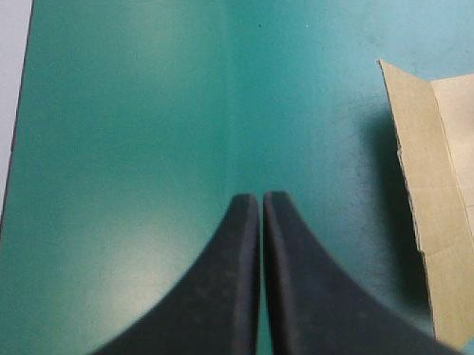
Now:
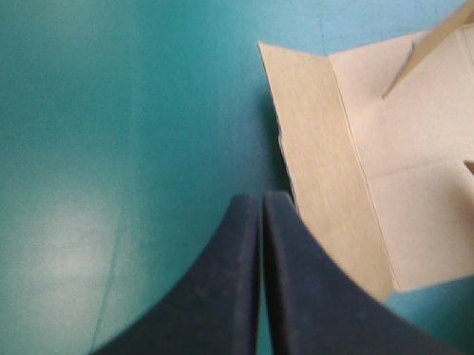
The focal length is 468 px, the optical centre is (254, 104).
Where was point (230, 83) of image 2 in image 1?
[324, 129]
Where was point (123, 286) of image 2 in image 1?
hidden
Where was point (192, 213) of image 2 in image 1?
hidden
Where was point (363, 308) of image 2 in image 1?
on the gripper
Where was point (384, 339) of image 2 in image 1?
on the gripper
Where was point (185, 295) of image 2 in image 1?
on the gripper
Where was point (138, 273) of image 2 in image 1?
hidden
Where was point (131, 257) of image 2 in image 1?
hidden
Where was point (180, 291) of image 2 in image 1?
on the gripper
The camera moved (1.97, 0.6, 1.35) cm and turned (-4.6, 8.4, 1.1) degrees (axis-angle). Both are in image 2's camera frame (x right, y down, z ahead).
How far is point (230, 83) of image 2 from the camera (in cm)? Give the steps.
Same point in image 1: (324, 129)
Lens distortion: small
Corrected for the turn = (324, 129) rotated by (4.6, -8.4, -1.1) degrees = (255, 91)
Disparity in x = 255 - 230 = 25 px
Pixels from centre = 255 - 254 = 1 px
Depth = (focal length * move right - pixels from centre * move ahead) / disparity = (468 * 1.97 - 1 * 1.35) / 25 = (921.96 - 1.35) / 25 = 920.61 / 25 = 36.8 cm
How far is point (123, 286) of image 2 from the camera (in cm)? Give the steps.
Same point in image 1: hidden, so can't triangulate
Depth ≈ 34.8 cm
